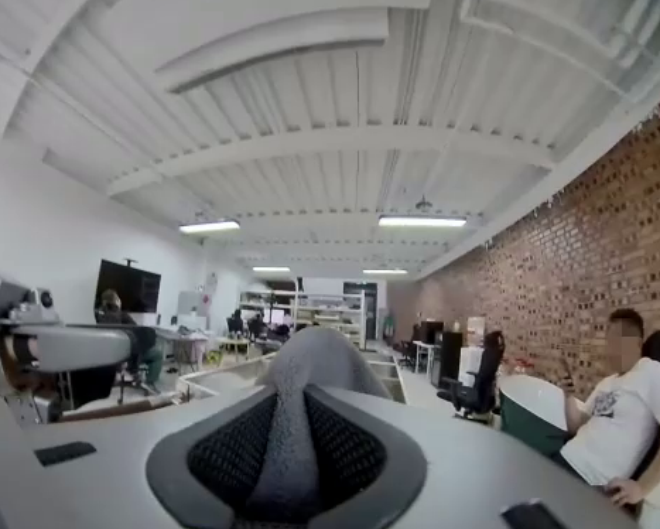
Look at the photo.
1. More than 1.9 m between the camera and the surface at (119, 222)? (yes/no)
yes
2. I need the actual distance from the surface at (298, 235) to the surface at (270, 180), not the on-screen one.
roughly 2.04 m
3. The surface at (256, 279) and the surface at (298, 235): which one is nearer to the camera?
the surface at (298, 235)
4. Tell me the distance from the camera to the surface at (257, 99).
roughly 1.52 m
